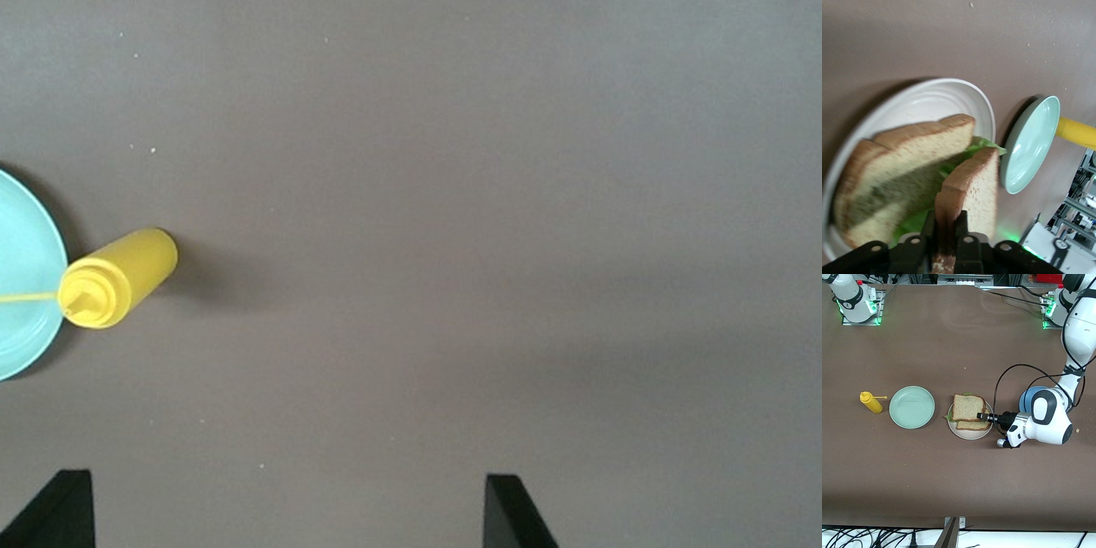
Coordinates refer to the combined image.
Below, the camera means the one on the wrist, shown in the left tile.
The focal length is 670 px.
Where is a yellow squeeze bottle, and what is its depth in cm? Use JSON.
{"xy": [121, 276], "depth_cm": 43.5}
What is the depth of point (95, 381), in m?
0.591
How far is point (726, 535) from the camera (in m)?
0.607
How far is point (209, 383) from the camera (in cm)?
58.9
